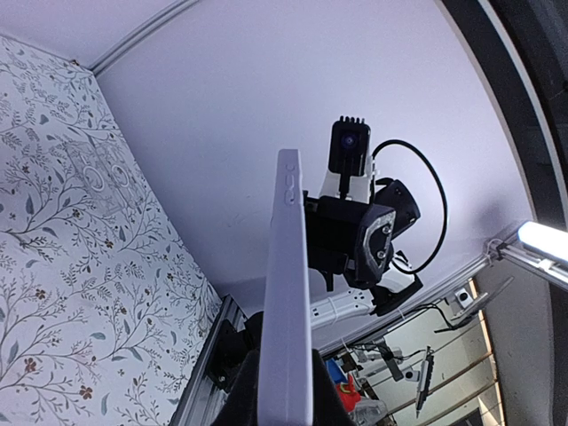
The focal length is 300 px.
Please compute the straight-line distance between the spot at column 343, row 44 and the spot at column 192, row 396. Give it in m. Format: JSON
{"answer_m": 0.815}
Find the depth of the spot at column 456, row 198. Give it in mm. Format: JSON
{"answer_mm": 731}
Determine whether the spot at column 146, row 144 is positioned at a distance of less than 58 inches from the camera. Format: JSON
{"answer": true}
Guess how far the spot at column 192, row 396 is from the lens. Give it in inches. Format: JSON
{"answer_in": 16.0}
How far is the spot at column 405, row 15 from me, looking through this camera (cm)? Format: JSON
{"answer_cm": 65.4}
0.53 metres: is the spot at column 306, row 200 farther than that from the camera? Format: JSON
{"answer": false}
